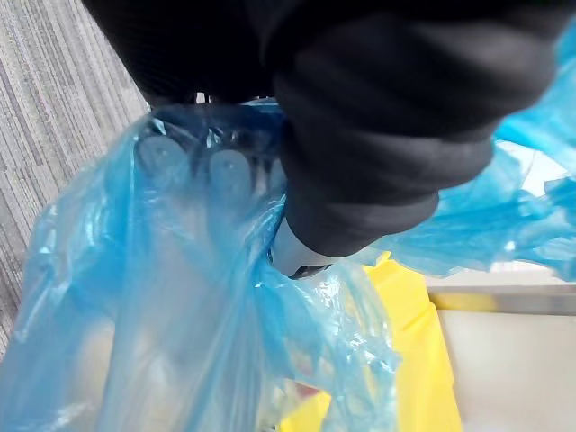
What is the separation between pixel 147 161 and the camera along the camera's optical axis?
0.095 metres

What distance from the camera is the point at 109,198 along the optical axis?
0.106 meters

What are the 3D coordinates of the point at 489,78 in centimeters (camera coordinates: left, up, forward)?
(-2.8, 2.1, 3.9)

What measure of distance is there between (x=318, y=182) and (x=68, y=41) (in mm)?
738

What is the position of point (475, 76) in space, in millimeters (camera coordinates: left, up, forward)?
(-25, 21, 38)

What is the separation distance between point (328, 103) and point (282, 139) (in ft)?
0.068

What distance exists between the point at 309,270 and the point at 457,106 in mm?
73

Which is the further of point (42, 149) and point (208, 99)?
point (42, 149)

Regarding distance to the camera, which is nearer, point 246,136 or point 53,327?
point 246,136

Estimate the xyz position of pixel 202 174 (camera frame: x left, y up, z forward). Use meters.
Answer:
(0.032, 0.018, 0.095)

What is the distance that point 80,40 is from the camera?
1.782 ft

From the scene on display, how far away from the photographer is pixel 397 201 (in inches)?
2.44

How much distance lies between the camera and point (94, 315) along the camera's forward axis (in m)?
0.121

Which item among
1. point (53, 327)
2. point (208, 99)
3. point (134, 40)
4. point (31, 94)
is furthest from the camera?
point (31, 94)

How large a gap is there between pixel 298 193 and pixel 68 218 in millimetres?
115

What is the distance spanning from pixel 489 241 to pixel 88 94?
2.317 feet

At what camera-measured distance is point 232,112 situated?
0.086 m

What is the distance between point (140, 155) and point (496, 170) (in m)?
0.120

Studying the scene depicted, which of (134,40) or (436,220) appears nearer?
(134,40)

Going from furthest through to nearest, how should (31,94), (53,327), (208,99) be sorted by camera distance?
(31,94) → (53,327) → (208,99)

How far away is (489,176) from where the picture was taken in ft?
0.294

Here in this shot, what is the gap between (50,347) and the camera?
0.383ft

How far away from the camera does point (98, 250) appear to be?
0.114 metres
